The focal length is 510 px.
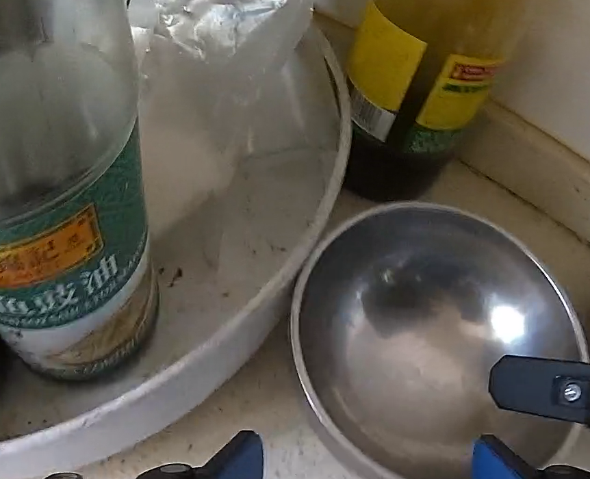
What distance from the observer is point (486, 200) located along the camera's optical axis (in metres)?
0.270

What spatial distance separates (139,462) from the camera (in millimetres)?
162

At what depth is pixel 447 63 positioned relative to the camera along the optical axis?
0.208 m

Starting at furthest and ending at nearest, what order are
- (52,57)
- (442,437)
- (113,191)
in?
(442,437) > (113,191) > (52,57)

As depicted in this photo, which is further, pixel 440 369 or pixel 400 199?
pixel 400 199

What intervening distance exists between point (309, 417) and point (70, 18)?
15.4 centimetres

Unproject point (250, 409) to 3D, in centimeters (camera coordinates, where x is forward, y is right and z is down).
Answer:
(18.1, -1.7, 6.1)

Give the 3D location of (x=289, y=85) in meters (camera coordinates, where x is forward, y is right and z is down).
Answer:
(0.203, -0.003, -0.063)

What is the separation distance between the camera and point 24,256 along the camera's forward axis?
111 mm

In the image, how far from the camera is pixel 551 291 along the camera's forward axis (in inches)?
7.20

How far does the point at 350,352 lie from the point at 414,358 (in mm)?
26

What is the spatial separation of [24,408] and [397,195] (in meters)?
0.199

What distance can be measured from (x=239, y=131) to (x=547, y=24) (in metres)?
0.179

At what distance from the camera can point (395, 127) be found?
9.50 inches

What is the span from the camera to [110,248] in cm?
12.9

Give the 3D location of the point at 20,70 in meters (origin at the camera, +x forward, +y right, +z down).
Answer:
(0.084, -0.053, -0.034)

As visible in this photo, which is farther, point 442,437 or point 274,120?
point 274,120

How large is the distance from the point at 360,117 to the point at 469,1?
0.081 m

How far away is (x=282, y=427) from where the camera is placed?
179 millimetres

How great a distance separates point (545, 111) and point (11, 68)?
28.0 cm

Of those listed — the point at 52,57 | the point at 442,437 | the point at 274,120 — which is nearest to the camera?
the point at 52,57

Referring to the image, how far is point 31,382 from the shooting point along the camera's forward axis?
0.170 metres

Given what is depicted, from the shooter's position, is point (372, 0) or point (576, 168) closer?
point (372, 0)
